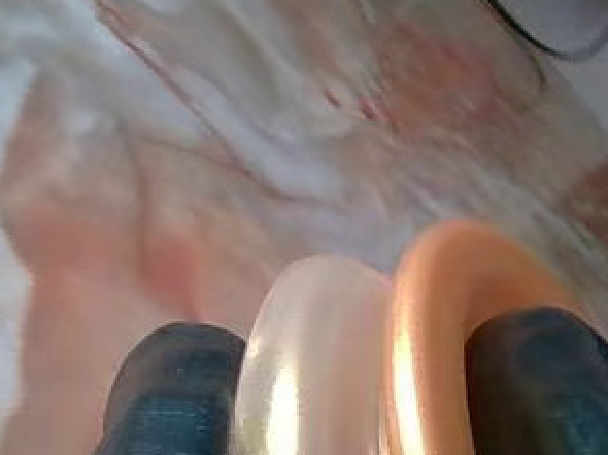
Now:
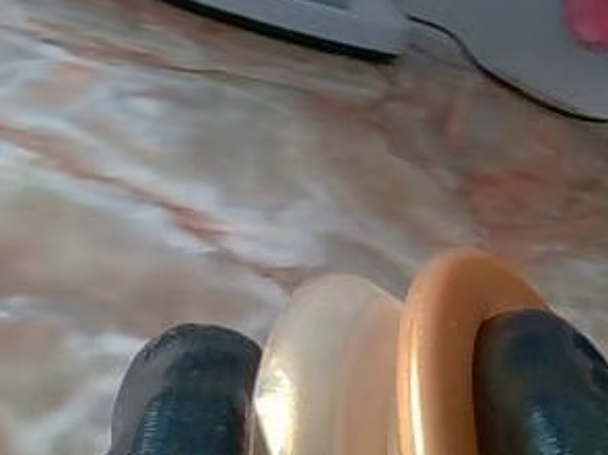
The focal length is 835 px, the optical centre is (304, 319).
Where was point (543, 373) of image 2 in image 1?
on the gripper
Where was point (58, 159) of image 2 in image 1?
out of view
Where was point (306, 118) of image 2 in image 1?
out of view
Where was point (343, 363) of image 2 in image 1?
moved
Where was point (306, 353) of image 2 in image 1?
moved
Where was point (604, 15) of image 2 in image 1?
out of view
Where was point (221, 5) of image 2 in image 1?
out of view
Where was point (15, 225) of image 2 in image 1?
out of view
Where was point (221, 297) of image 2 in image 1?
out of view
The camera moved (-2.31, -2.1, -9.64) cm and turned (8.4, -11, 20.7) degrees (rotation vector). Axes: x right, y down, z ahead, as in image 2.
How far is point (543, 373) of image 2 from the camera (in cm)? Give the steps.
In image 1: it moves with the camera, so can't triangulate
Depth by eye ≈ 8.0 cm
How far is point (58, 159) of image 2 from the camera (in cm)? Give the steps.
In image 1: out of view, so can't triangulate
Depth by eye ≈ 39.3 cm
